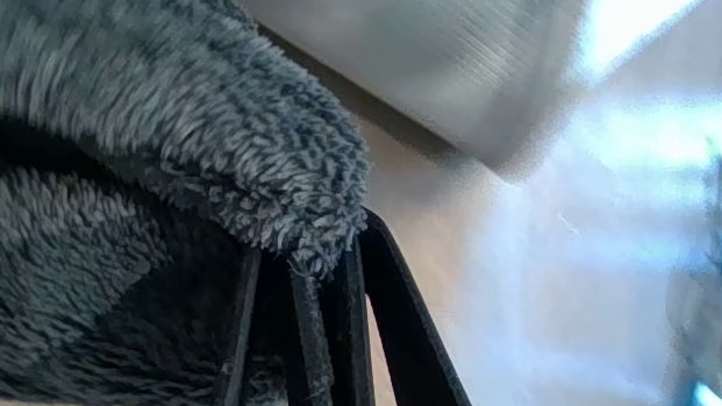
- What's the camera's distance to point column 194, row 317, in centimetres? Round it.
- The camera is 14 centimetres from point column 194, row 317.
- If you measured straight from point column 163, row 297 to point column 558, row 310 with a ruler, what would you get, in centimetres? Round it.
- 72 centimetres
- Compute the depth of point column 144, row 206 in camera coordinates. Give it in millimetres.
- Somewhere near 140 millimetres.
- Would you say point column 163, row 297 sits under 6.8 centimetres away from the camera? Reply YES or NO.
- NO.
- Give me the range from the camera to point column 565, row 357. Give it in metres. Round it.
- It's 0.85 metres away.
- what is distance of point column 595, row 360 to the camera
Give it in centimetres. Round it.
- Depth: 94 centimetres.
